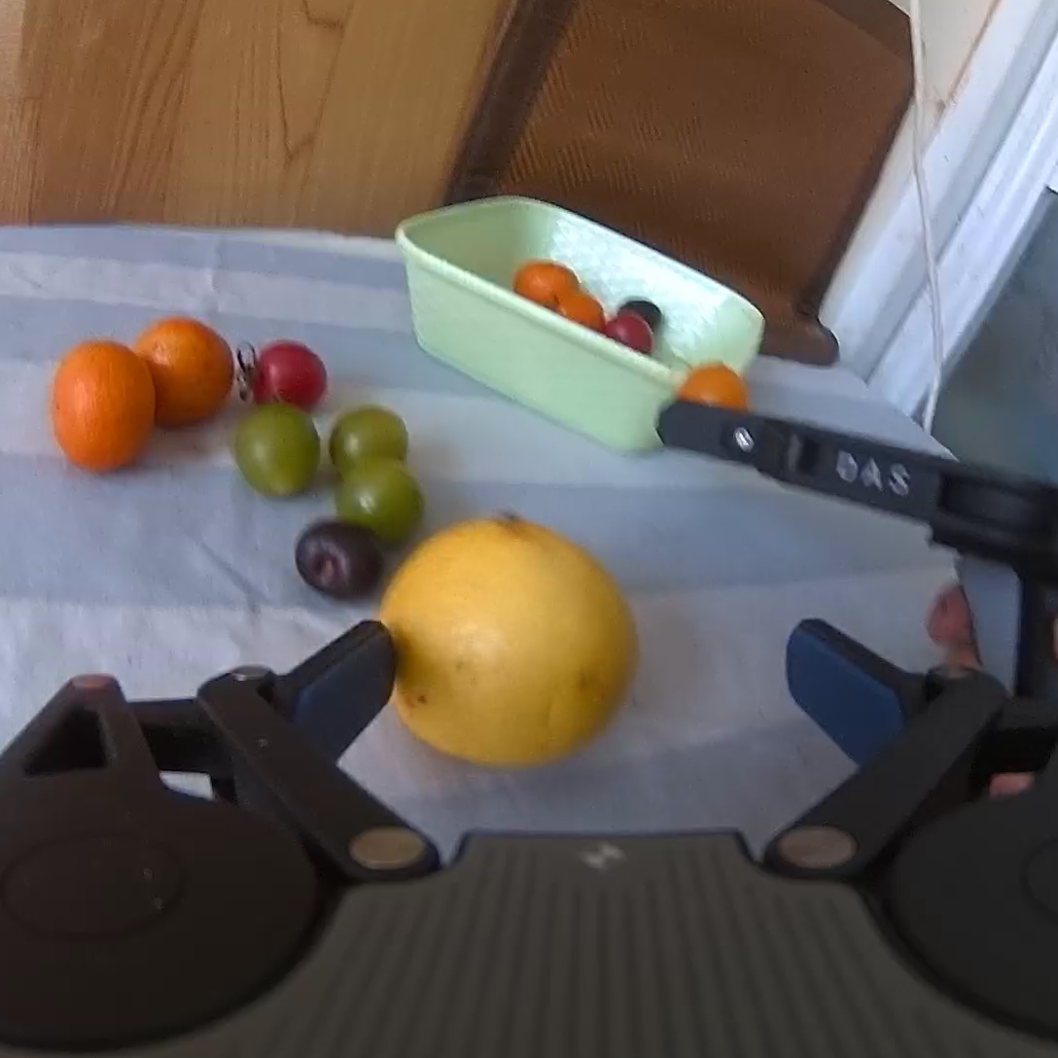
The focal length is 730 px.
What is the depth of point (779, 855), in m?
0.06
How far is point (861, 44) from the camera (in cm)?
47.6
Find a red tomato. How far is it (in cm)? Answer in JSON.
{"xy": [290, 375], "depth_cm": 24.4}
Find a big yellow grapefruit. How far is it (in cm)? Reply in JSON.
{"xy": [509, 643], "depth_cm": 13.4}
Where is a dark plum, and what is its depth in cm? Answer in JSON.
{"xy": [338, 560], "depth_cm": 18.6}
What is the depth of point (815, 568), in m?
0.30
